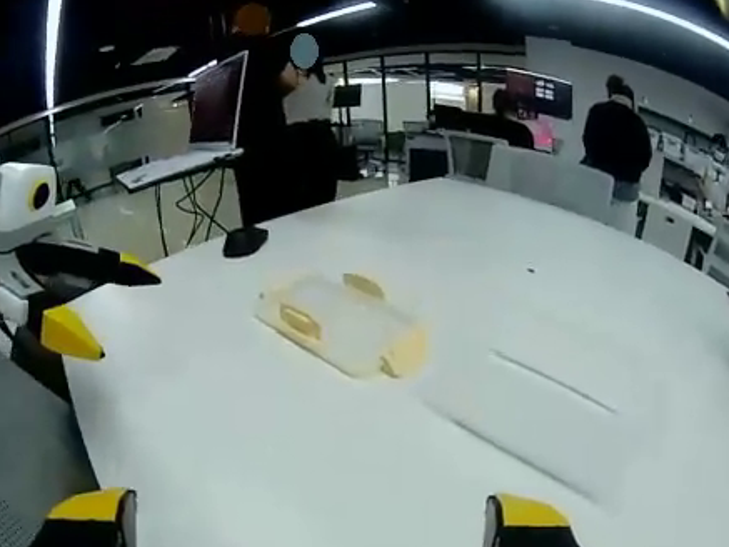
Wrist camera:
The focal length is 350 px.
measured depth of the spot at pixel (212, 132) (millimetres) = 775
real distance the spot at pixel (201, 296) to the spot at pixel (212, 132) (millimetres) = 544
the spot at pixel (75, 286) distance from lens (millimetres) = 244
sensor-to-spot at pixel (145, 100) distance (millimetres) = 3964
